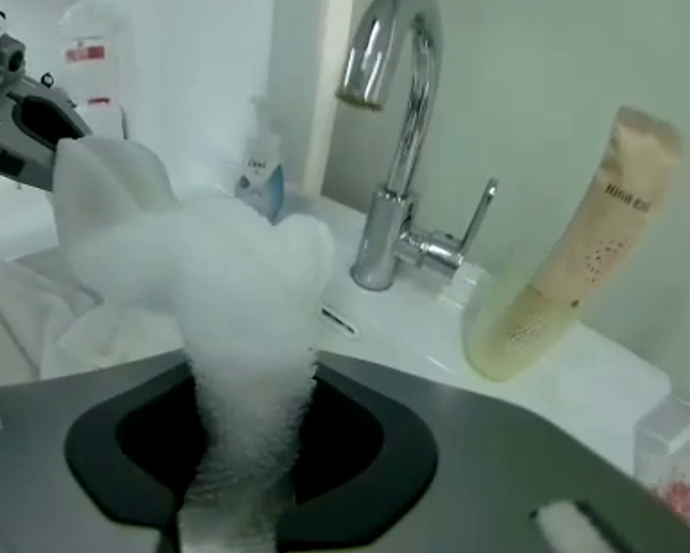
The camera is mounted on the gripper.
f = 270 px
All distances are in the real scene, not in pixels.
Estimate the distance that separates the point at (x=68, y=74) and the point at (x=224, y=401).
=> 146.7 cm.
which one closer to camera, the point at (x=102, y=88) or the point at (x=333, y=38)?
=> The point at (x=333, y=38).
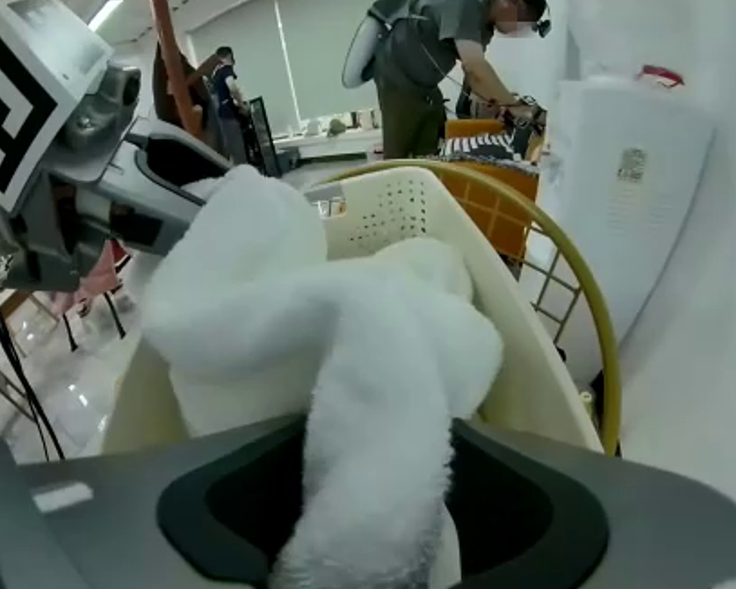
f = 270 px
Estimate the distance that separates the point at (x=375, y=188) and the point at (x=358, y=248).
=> 7.2 cm.
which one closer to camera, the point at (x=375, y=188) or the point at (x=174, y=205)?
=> The point at (x=174, y=205).
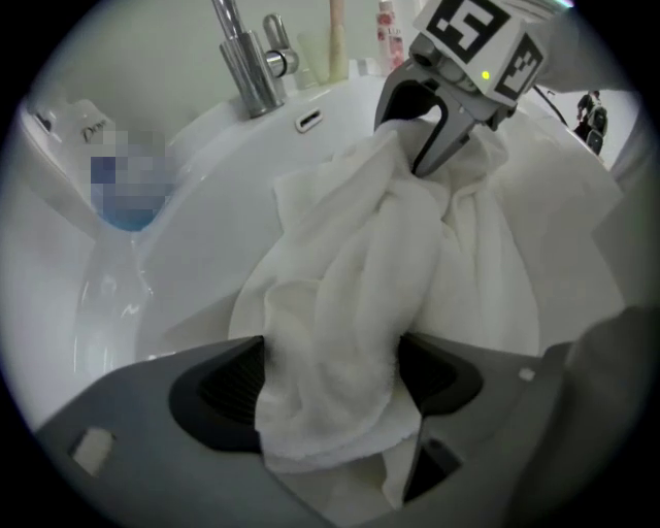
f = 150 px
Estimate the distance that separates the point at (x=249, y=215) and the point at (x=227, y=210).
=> 1.9 cm.
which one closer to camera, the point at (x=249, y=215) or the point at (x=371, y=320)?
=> The point at (x=371, y=320).
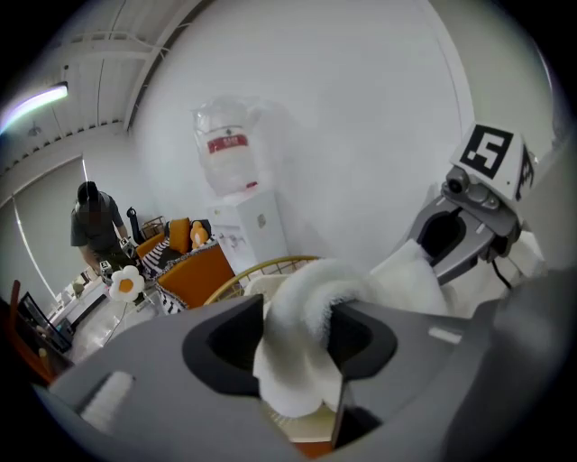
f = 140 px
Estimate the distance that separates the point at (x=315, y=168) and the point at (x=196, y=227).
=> 119.4 cm.
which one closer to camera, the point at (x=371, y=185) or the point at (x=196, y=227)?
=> The point at (x=371, y=185).
